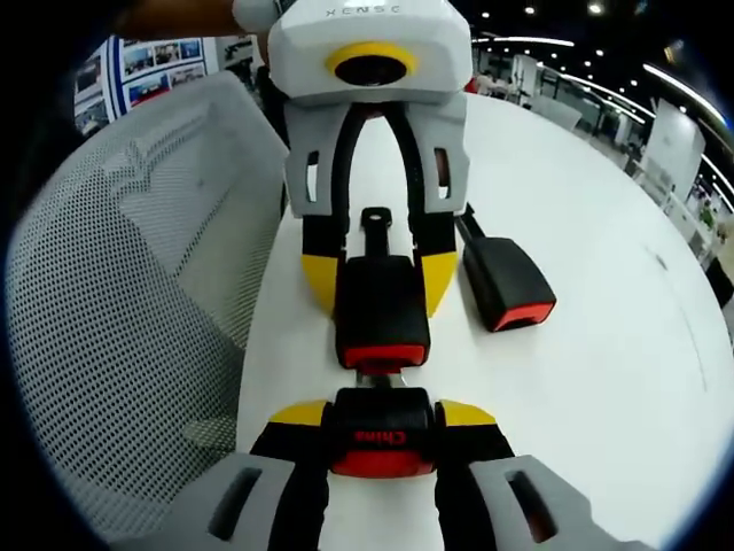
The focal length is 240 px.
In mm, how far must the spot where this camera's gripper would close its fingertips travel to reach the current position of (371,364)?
19

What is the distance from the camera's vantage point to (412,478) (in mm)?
104

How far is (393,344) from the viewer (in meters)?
0.123

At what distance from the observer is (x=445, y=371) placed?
144 mm

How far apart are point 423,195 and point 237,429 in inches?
7.19

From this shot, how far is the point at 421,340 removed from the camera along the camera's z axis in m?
0.126

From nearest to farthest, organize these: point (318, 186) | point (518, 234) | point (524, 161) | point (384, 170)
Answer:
point (318, 186) → point (518, 234) → point (384, 170) → point (524, 161)

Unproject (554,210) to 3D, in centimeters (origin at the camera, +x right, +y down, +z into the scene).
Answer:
(25.1, -10.4, 26.2)

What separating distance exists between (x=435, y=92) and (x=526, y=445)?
0.206 meters

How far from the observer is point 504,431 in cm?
11.6

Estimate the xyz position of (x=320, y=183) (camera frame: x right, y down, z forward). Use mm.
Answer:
(-29, -55, 121)

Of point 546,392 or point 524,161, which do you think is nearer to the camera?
point 546,392

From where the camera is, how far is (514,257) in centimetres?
16.1

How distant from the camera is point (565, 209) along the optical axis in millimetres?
267

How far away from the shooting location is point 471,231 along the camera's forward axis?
210 millimetres

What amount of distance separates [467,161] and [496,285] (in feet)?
0.262

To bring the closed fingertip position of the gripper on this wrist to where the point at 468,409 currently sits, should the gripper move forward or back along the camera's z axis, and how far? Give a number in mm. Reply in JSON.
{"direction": "back", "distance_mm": 34}

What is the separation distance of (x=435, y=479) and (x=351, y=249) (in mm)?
185

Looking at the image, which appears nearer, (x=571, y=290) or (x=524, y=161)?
(x=571, y=290)

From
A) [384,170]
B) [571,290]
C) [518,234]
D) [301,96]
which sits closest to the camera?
[301,96]

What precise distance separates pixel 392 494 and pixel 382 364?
0.079 metres

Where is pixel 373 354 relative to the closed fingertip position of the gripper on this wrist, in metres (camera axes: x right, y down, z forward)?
(-0.005, -0.025, 0.002)

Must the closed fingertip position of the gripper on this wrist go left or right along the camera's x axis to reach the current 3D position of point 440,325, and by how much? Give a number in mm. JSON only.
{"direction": "right", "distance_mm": 42}

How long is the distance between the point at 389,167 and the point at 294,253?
0.636ft

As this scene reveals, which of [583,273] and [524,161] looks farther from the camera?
[524,161]

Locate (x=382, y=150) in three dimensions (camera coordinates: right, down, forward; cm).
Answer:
(1.3, -21.7, 35.4)

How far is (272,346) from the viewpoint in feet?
0.508
